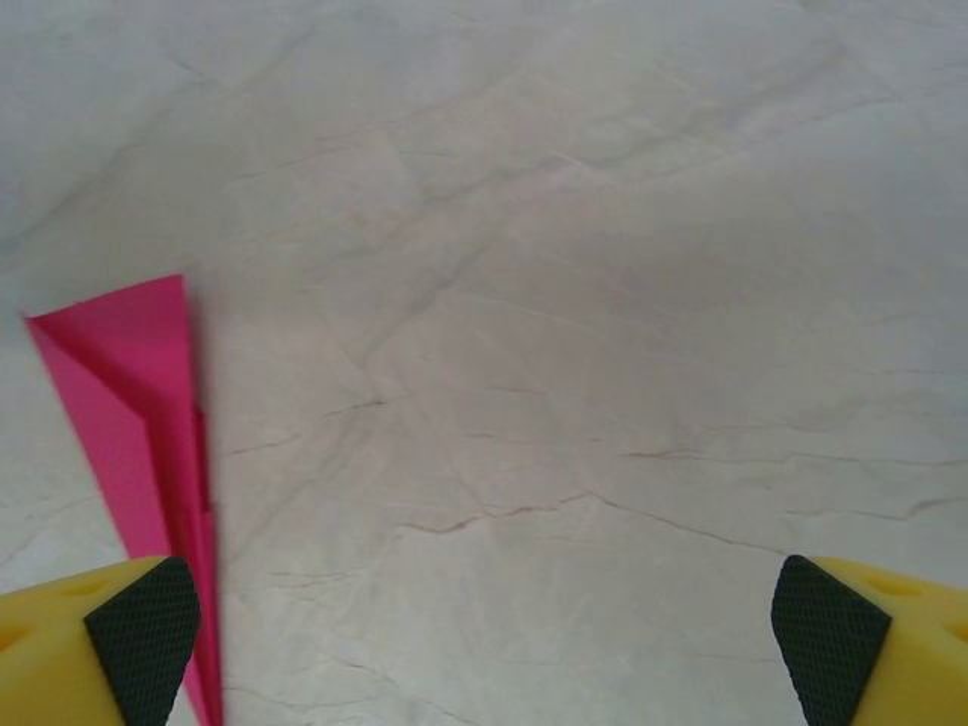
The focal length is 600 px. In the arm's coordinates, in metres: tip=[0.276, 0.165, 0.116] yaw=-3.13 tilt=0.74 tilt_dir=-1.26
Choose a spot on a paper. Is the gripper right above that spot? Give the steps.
Paper: pixel (115, 351)
Going straight down, the gripper lands at: (573, 547)
Error right in the image ≈ -0.188 m
Error up in the image ≈ 0.080 m
Image right, in the arm's axes = (cos(yaw), sin(yaw)) = (cos(-3.13), sin(-3.13)) = (-1.000, -0.012)
Image up, in the arm's axes = (-sin(yaw), cos(yaw)) = (0.012, -1.000)
Move = error right · image right + error up · image up = -0.188 · (-1.000, -0.012) + 0.080 · (0.012, -1.000) = (0.189, -0.078) m
Goal = tip + move = (0.276, 0.165) + (0.189, -0.078) = (0.465, 0.087) m
Length of the move = √(0.189² + (-0.078)²) = 0.204 m
Lined up (within 0.02 m)? 0.204 ≥ 0.02, so no
